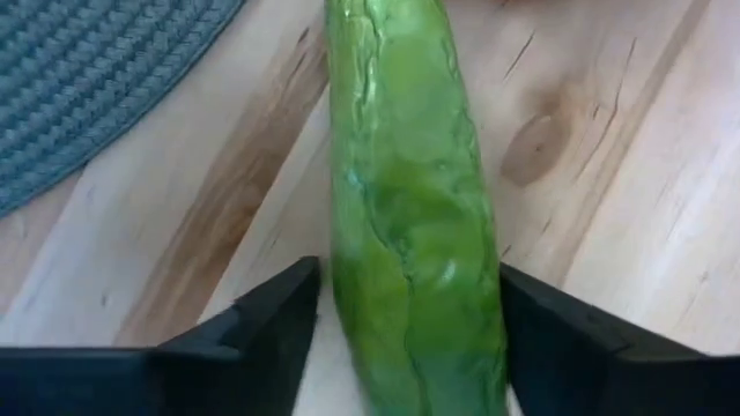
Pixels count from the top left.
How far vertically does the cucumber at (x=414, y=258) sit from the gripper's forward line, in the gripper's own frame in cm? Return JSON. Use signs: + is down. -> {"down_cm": -2.0}
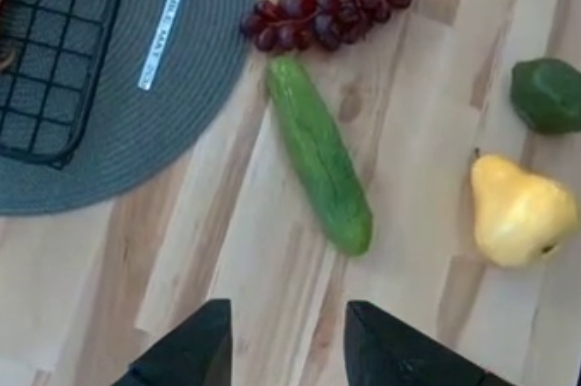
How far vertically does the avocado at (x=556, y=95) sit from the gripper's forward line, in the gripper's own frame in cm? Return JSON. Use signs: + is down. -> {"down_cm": -0.7}
